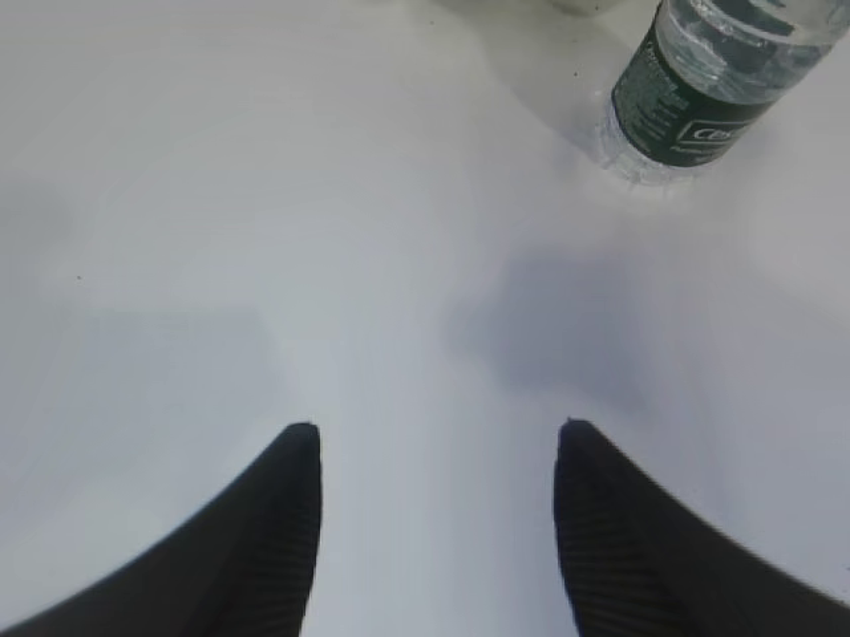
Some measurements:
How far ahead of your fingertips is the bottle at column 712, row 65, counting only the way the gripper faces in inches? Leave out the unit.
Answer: 6.0
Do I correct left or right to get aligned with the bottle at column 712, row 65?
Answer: right
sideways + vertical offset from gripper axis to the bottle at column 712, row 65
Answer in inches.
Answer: 4.0 to the right / 2.6 up
